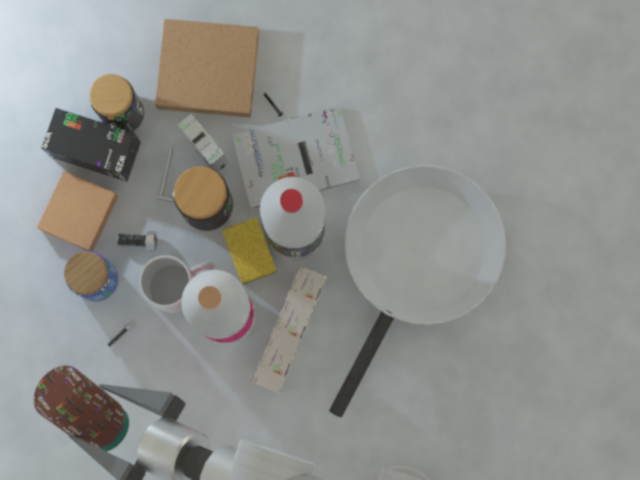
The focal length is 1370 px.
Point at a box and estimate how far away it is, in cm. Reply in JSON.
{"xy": [203, 143], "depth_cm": 202.4}
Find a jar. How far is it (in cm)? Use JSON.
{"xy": [81, 408], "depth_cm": 172.5}
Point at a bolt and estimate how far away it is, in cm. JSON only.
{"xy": [139, 240], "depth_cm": 206.6}
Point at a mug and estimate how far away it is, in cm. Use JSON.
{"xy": [168, 281], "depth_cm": 207.8}
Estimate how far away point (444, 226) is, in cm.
208.8
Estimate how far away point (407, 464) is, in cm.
204.6
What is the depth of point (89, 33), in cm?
213.3
